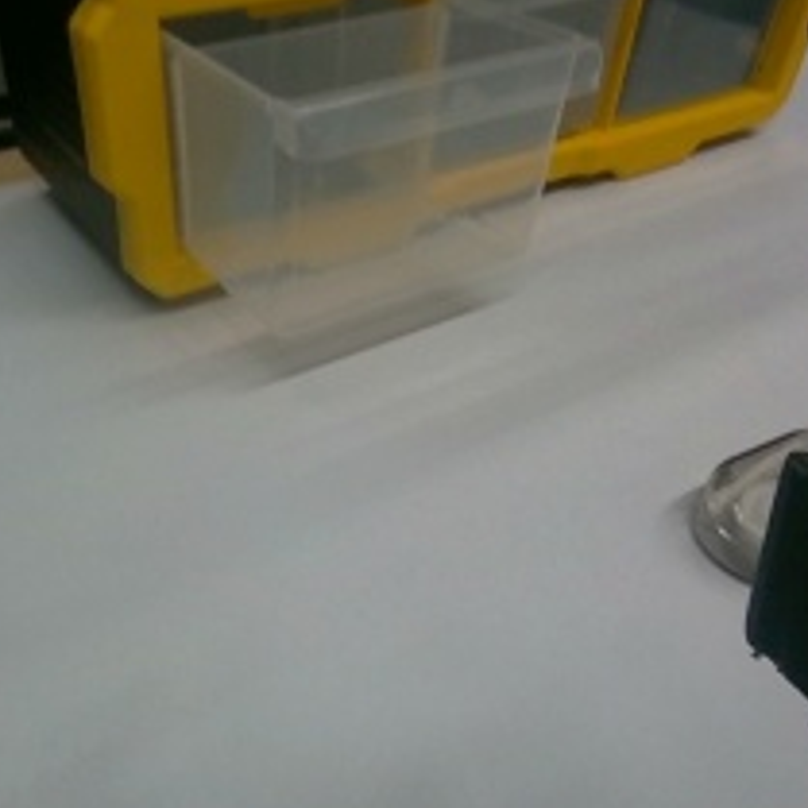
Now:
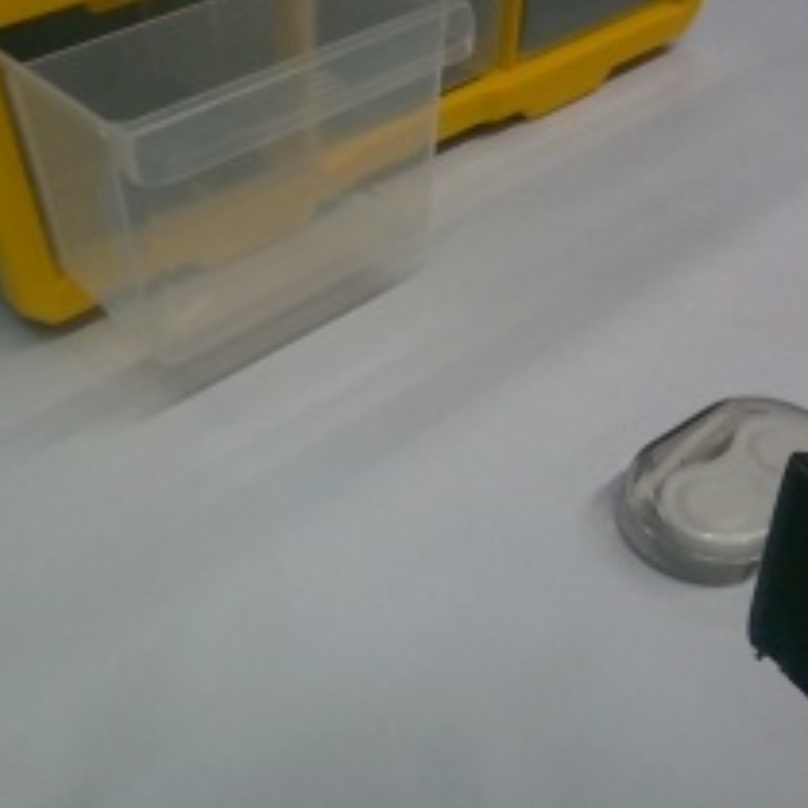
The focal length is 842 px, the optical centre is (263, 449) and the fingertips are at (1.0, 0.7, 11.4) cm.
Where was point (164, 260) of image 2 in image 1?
[296, 238]
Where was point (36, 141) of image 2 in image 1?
[185, 125]
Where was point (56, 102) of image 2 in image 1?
[221, 81]
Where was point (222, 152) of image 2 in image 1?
[373, 139]
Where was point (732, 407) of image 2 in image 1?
out of view
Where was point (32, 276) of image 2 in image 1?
[156, 248]
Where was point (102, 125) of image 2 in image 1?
[268, 101]
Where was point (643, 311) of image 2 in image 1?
[723, 351]
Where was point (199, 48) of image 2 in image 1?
[322, 67]
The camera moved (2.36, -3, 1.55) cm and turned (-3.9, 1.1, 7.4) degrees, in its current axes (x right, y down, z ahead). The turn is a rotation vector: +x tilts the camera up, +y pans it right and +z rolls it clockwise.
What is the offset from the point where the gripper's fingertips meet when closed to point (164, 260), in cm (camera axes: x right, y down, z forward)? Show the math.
In image 1: (296, 238)
Lens distortion: small
With the camera's turn undone = (296, 238) rotated by (3.9, -1.1, -7.4) degrees = (249, 175)
Parallax in x = 249 - 164 = 85 px
Pixels from centre = 249 - 263 = -14 px
Depth = (focal length * move right - pixels from centre * move ahead) / parallax = (842 * 2.36 - (-14) * 1.55) / 85 = (1987.12 - (-21.7)) / 85 = 2008.82 / 85 = 23.6 cm
Right of the camera = (x - centre x) * depth / focal length = (164 - 263) * 23.6 / 842 = -2.8 cm
Down from the camera = (y - centre y) * depth / focal length = (260 - 449) * 23.6 / 842 = -5.3 cm
From the fingertips = (right, down, depth) - fingertips = (-2.8, -5.3, 23.6) - (1.0, 0.7, 11.4) = (-3.8, -6.0, 12.2) cm
If I closed now, would that point be between the fingertips? no
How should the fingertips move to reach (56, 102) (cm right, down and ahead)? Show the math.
In image 1: (221, 81)
Lens distortion: small
With the camera's turn undone = (221, 81) rotated by (3.9, -1.1, -7.4) degrees = (151, 20)
Parallax in x = 151 - 56 = 95 px
Pixels from centre = 151 - 263 = -112 px
Depth = (focal length * move right - pixels from centre * move ahead) / parallax = (842 * 2.36 - (-112) * 1.55) / 95 = (1987.12 - (-173.6)) / 95 = 2160.72 / 95 = 22.7 cm
Right of the camera = (x - centre x) * depth / focal length = (56 - 263) * 22.7 / 842 = -5.6 cm
Down from the camera = (y - centre y) * depth / focal length = (102 - 449) * 22.7 / 842 = -9.4 cm
From the fingertips = (right, down, depth) - fingertips = (-5.6, -9.4, 22.7) - (1.0, 0.7, 11.4) = (-6.6, -10.1, 11.3) cm
If I closed now, would that point be between the fingertips? no
